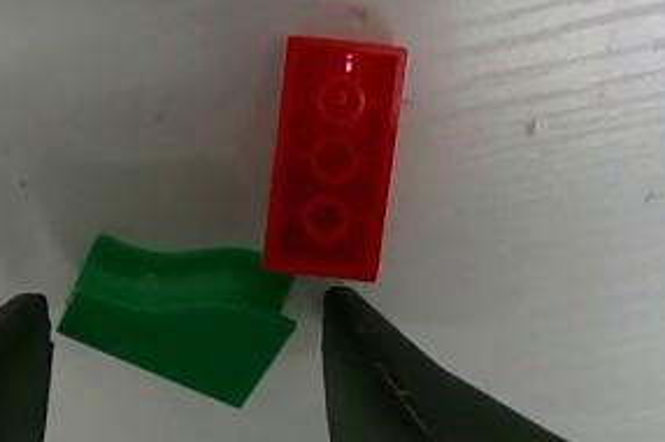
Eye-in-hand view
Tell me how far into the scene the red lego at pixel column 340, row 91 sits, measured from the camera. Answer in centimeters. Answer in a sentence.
The estimated depth of the red lego at pixel column 340, row 91 from the camera is 12 cm.
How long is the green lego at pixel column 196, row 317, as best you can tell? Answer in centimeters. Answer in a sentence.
The estimate for the length of the green lego at pixel column 196, row 317 is 3 cm.
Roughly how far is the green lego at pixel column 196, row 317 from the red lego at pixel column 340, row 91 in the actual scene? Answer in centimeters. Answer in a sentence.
A string stretched from the green lego at pixel column 196, row 317 to the red lego at pixel column 340, row 91 would measure 4 cm.
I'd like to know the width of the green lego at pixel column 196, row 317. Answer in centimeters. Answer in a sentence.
The green lego at pixel column 196, row 317 has a width of 2 cm.
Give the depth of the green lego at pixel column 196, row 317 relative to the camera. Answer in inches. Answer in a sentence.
Seen from the camera, the green lego at pixel column 196, row 317 lies at a depth of 5 in.
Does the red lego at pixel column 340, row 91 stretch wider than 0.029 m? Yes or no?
No
